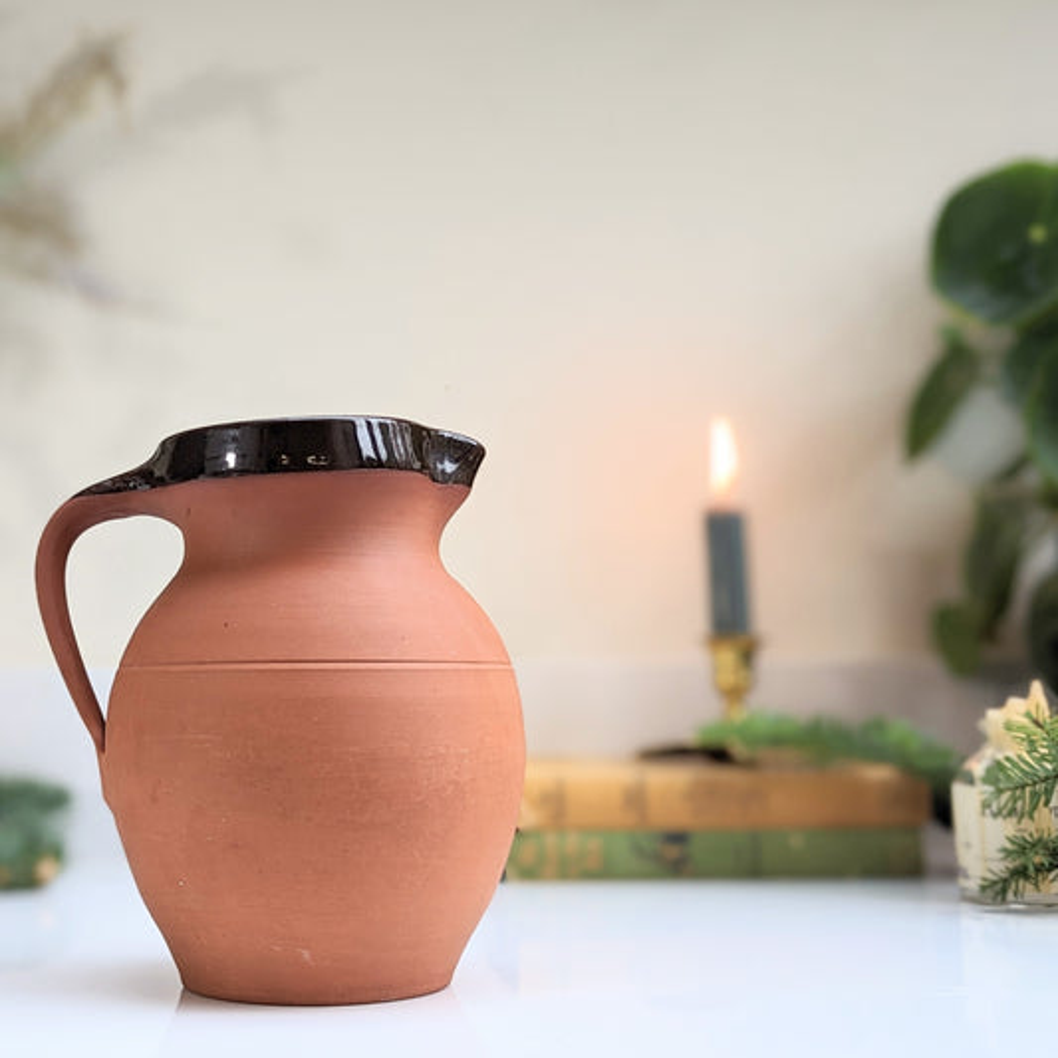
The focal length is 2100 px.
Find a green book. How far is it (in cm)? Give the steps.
Pixel: (717, 852)
Edges: (511, 856), (920, 852)
Span in the image = √((920 − 511)² + (856 − 852)²) = 409 px
True span ≈ 18.2 cm
Distance from the camera = focal length × true span ÷ span in the image = 2100 × 18.2 ÷ 409 = 93.4 cm
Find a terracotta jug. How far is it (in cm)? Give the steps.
Pixel: (304, 711)
Edges: (268, 421), (340, 1001)
Span in the image = √((340 − 268)² + (1001 − 421)²) = 584 px
True span ≈ 18.2 cm
Distance from the camera = focal length × true span ÷ span in the image = 2100 × 18.2 ÷ 584 = 65.4 cm
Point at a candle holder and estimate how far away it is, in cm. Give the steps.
Pixel: (733, 669)
Edges: (733, 636), (733, 719)
Span in the image = 719 − 636 = 83 px
True span ≈ 4.0 cm
Distance from the camera = focal length × true span ÷ span in the image = 2100 × 4.0 ÷ 83 = 101.2 cm
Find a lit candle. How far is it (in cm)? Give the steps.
Pixel: (725, 538)
Edges: (719, 419), (731, 634)
Span in the image = √((731 − 719)² + (634 − 419)²) = 215 px
True span ≈ 10.5 cm
Distance from the camera = focal length × true span ÷ span in the image = 2100 × 10.5 ÷ 215 = 102.6 cm
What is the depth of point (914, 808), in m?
0.949
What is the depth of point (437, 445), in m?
0.680
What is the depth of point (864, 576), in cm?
109.6
